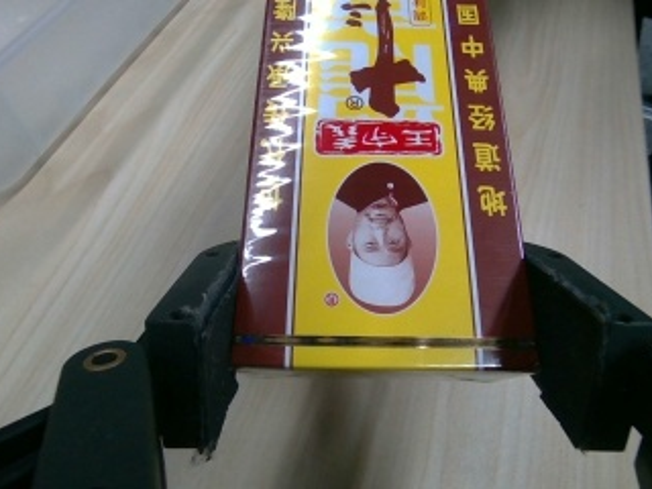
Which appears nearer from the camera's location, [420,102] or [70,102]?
[420,102]

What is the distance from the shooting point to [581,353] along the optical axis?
0.222 ft

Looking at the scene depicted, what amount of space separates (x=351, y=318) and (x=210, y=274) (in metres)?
0.025

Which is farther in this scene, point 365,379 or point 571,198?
point 571,198

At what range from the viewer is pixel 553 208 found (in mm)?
200

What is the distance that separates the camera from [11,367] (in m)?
0.144

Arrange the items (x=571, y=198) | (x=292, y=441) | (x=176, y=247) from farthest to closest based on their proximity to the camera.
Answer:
(x=571, y=198)
(x=176, y=247)
(x=292, y=441)

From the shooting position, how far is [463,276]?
0.256 feet

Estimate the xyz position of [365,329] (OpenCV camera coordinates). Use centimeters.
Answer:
(0.7, 1.5, 7.6)

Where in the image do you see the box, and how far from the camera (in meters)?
[386,153], 0.088 meters

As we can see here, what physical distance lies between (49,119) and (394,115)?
152mm

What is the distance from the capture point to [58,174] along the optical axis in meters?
0.184

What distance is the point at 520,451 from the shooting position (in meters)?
0.144

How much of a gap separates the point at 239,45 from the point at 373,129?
0.178m

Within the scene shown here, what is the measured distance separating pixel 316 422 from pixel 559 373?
0.090 metres

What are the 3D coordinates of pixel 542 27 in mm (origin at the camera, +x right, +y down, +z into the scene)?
(139, -139, 277)

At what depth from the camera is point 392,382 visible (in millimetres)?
152

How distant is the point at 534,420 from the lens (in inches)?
5.87
